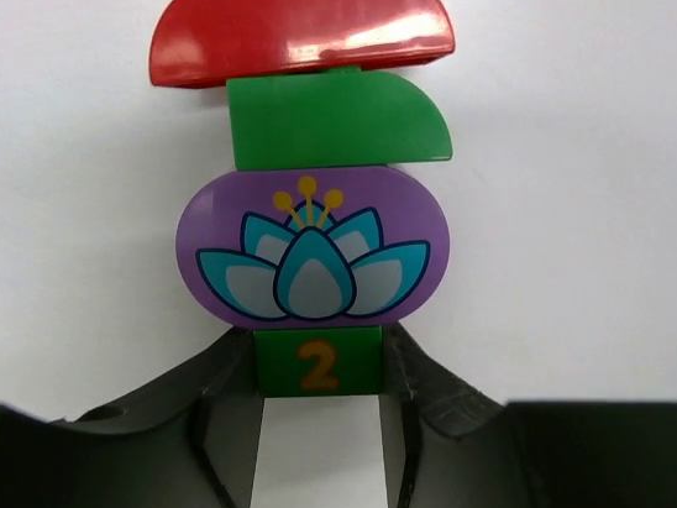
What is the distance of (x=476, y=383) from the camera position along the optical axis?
0.182m

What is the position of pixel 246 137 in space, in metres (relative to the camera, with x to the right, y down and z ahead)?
(-0.019, -0.024, 0.104)

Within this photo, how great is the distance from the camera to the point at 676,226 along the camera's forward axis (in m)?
0.171

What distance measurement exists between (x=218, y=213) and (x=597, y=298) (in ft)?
0.467

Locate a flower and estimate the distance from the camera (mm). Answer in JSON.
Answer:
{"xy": [313, 249], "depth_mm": 112}

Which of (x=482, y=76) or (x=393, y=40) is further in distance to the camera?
(x=482, y=76)

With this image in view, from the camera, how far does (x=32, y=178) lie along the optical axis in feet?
0.458

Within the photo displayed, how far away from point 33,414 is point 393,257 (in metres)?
0.139

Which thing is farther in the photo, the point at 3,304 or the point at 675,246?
the point at 675,246

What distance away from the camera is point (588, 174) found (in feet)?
0.527

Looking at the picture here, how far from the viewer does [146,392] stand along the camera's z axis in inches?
3.36

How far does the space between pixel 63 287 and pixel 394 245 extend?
10.7 centimetres

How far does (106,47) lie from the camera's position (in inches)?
5.17

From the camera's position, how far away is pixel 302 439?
181 millimetres

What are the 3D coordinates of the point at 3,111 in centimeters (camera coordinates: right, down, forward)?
(-9.2, -3.9, 13.3)

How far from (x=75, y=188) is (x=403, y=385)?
0.368 feet

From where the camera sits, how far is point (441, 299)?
16.9 cm

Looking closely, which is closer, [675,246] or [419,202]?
[419,202]
